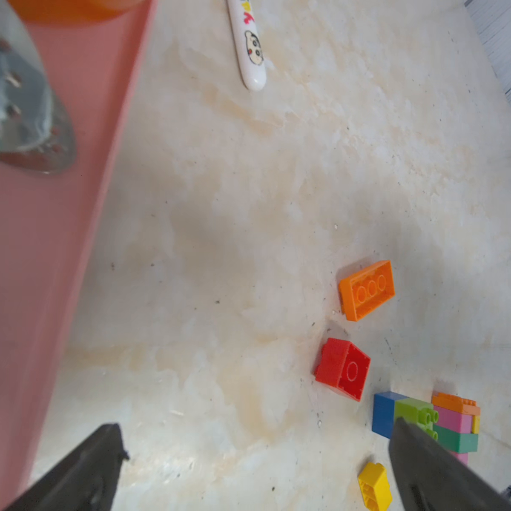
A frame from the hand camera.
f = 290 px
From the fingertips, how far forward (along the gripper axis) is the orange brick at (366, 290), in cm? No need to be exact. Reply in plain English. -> The fingertips would draw even with the orange brick at (366, 290) after a forward move of 14 cm.
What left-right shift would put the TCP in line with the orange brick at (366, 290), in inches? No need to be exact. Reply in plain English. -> To be in line with the orange brick at (366, 290), the fingertips should slide 4 in to the right.
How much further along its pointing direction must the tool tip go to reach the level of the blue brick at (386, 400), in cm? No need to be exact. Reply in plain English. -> The remaining forward travel before the fingers are even with the blue brick at (386, 400) is 11 cm.
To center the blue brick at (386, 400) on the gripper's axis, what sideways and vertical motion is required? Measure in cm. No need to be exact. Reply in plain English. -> The sideways and vertical offset from the gripper's axis to the blue brick at (386, 400) is 12 cm to the right and 12 cm down.
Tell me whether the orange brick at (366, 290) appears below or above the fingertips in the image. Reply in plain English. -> The orange brick at (366, 290) appears above the fingertips in the image.
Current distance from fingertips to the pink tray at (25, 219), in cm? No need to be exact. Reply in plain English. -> From the fingertips, the distance to the pink tray at (25, 219) comes to 11 cm.
